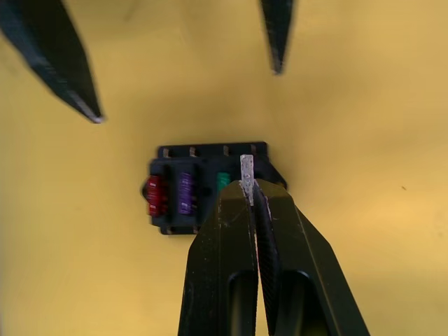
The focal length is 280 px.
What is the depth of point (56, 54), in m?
0.101
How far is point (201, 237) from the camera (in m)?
0.066
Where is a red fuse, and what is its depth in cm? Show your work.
Location: (156, 190)
Opposite edges: (156, 176), (156, 216)
Size in pixels = 216 - 176 = 40 px
Physical size ≈ 2.1 cm
Depth = focal length × physical size / size in pixels = 280 × 2.1 / 40 = 14.7 cm
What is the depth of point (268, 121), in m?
0.157
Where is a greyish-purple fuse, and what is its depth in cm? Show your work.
Location: (185, 180)
Opposite edges: (185, 172), (185, 214)
Size in pixels = 214 - 172 = 42 px
Physical size ≈ 2.1 cm
Depth = focal length × physical size / size in pixels = 280 × 2.1 / 42 = 14.0 cm
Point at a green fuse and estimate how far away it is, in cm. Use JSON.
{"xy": [222, 178], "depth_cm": 13.9}
